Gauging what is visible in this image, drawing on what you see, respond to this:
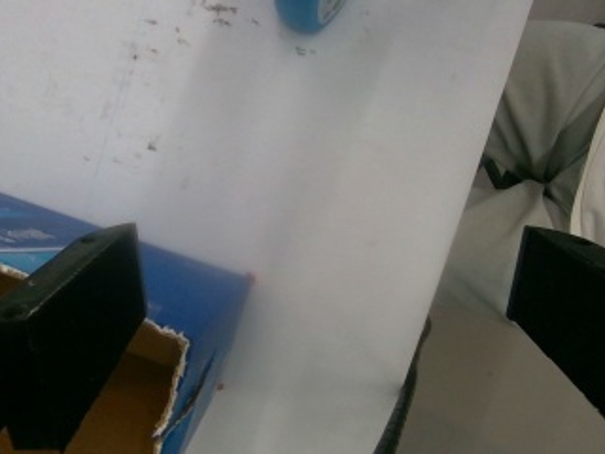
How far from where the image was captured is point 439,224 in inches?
13.09

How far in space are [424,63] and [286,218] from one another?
16.5 centimetres

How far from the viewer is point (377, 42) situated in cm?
32.9

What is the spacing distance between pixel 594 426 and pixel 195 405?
111.5 cm

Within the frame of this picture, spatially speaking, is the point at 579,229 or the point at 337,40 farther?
the point at 579,229

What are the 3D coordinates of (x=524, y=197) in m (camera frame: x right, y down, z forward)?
(0.256, -0.034, 0.482)

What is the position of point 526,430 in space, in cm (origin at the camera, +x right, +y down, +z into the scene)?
(52.7, 48.0, 98.2)

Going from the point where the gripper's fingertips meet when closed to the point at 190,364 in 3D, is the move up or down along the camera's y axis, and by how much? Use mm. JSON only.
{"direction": "down", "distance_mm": 54}

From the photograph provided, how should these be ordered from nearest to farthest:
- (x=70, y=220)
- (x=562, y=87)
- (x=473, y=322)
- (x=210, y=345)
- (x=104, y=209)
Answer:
1. (x=210, y=345)
2. (x=70, y=220)
3. (x=104, y=209)
4. (x=562, y=87)
5. (x=473, y=322)

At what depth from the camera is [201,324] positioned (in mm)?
198

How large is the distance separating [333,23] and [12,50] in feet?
0.89

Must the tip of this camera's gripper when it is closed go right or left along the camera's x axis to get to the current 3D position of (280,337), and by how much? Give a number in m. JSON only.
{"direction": "left", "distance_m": 0.023}

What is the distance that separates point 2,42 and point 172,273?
0.852 ft

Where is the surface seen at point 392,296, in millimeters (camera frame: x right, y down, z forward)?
(72, 56, 335)

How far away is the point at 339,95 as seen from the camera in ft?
1.09

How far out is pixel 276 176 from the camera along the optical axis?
334 mm

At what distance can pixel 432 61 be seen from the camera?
329 mm

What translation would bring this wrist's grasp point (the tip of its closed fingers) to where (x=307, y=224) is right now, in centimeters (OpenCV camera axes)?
(-0.1, -1.0, 22.1)

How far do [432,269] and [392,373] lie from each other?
3.57 inches

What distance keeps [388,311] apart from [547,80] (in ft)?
1.07

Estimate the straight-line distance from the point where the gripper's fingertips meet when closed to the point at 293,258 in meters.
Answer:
0.22

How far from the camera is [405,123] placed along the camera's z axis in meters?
0.33

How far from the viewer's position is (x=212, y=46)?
332mm

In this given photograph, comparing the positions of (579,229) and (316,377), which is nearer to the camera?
(316,377)

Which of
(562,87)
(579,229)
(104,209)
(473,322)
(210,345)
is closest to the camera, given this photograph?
(210,345)

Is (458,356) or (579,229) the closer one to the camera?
(579,229)

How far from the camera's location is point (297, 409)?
340mm
